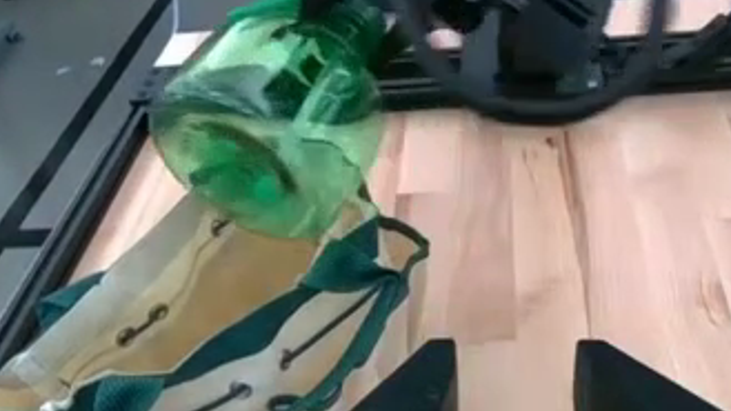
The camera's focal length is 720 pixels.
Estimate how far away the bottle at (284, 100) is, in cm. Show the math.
Physical size ≈ 8.4 cm
Endpoints: (205, 44), (369, 161)
Apparent size = sqrt((369 - 205)^2 + (161 - 44)^2) = 201 px
Distance from the camera = focal length * physical size / apparent size = 720 * 8.4 / 201 = 30.1 cm
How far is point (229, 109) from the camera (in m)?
0.277
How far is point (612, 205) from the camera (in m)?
0.549
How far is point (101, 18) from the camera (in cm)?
277.1
